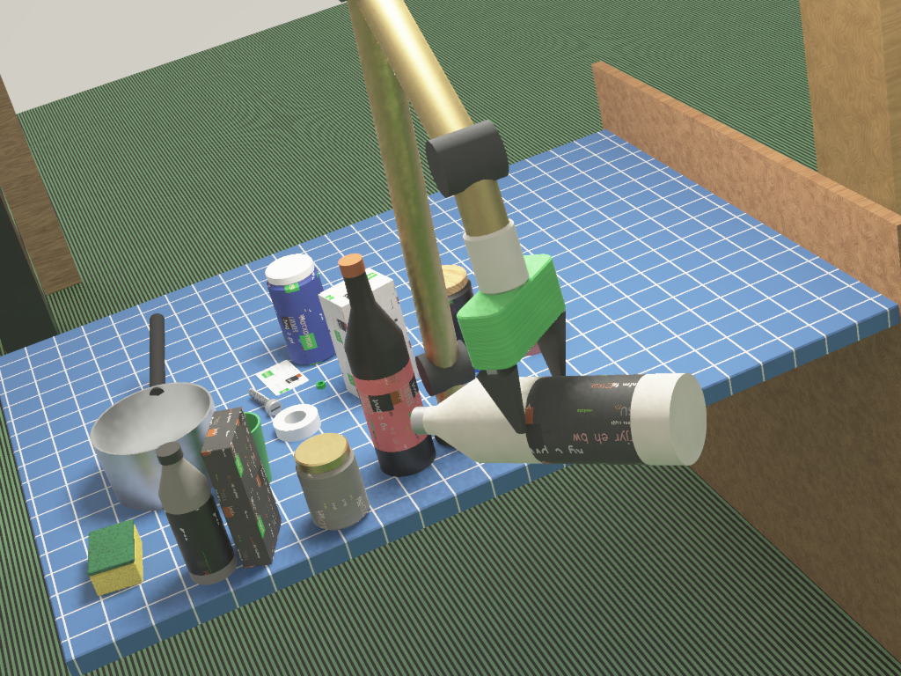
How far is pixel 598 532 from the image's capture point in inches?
112.60

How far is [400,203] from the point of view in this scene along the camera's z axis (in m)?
1.713

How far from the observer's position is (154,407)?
81.33 inches

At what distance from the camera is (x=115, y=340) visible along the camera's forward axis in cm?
242.2

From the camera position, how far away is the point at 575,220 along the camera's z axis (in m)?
2.423

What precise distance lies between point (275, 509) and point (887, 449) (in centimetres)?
92.2

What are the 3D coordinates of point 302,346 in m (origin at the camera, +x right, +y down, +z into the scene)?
(-0.220, 0.012, 2.181)

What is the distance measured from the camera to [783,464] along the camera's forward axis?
2539mm

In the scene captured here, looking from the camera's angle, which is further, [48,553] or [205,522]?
[48,553]

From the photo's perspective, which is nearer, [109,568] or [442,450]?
[109,568]

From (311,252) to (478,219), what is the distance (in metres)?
1.200

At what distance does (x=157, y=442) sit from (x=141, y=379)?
222 mm

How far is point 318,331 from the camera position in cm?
217.5

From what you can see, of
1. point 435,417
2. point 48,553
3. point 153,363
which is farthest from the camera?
point 153,363

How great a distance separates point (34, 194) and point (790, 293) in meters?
2.798

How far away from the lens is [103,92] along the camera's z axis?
6034mm

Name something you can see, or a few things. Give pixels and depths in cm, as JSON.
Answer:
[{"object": "bottle", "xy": [383, 377], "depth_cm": 182.2}, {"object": "jar", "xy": [331, 481], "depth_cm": 178.6}]

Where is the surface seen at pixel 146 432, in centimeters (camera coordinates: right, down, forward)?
(-43.0, 13.4, 207.6)
